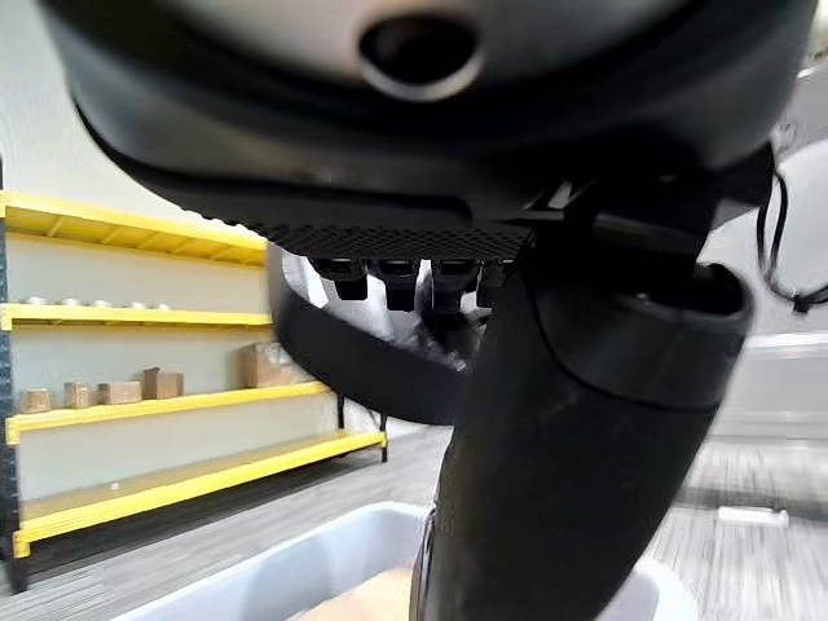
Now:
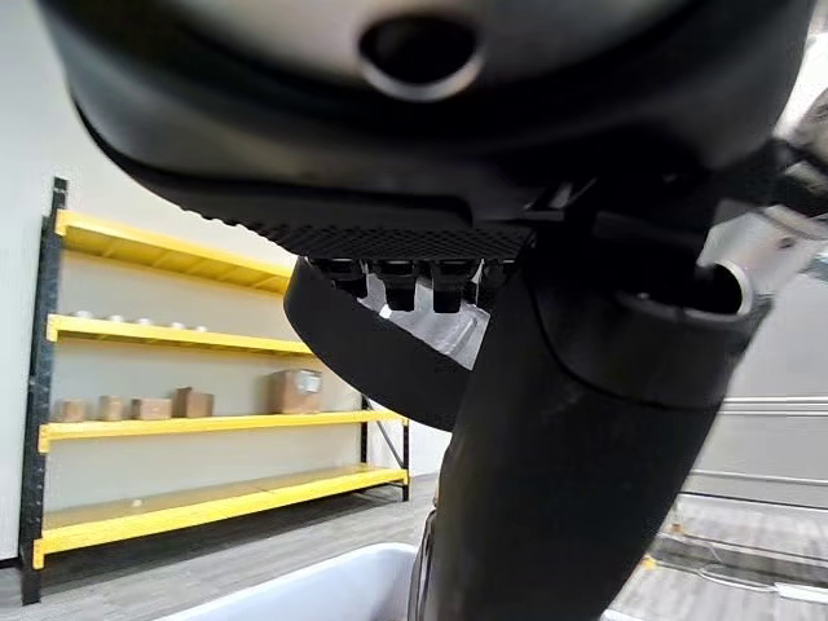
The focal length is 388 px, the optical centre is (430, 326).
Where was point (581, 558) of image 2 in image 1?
on the gripper
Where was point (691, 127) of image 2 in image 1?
on the gripper
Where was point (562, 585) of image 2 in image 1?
on the gripper
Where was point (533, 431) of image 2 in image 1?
on the gripper
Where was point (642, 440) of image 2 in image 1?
on the gripper
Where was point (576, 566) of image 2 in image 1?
on the gripper
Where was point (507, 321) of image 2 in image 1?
on the gripper
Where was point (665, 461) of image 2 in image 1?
on the gripper
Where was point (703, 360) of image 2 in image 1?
on the gripper
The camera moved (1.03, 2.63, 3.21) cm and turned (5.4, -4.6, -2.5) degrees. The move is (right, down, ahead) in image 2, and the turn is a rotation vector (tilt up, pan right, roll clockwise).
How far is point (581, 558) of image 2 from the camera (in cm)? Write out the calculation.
Match in image 1: it moves with the camera, so can't triangulate
Depth by eye ≈ 7.4 cm
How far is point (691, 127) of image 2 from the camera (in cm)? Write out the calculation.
Match in image 1: it moves with the camera, so can't triangulate
Depth by eye ≈ 5.0 cm
